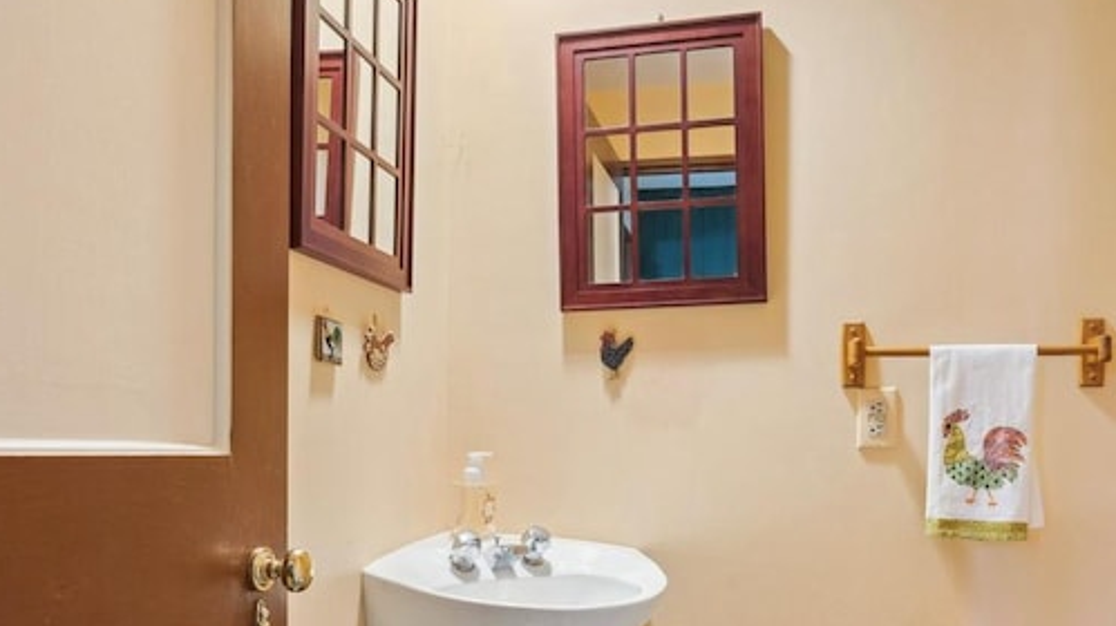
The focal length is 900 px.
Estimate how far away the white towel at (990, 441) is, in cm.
173.7
